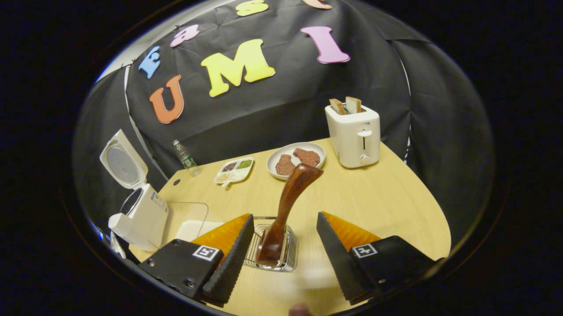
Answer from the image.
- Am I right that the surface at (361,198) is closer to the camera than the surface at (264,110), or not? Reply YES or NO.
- YES
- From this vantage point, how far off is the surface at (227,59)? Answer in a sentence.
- The camera is 50.0 cm from the surface at (227,59).
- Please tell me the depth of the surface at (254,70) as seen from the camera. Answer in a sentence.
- The surface at (254,70) sits about 53.5 cm away.
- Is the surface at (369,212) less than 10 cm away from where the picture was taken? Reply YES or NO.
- NO
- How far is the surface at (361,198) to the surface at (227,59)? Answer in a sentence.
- I'd say 85.7 cm.
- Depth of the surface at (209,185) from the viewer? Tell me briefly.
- 51.4 cm or so.
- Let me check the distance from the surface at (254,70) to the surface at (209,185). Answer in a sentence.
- That's roughly 62.5 cm.
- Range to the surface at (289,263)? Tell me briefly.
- Somewhere near 15.9 cm.
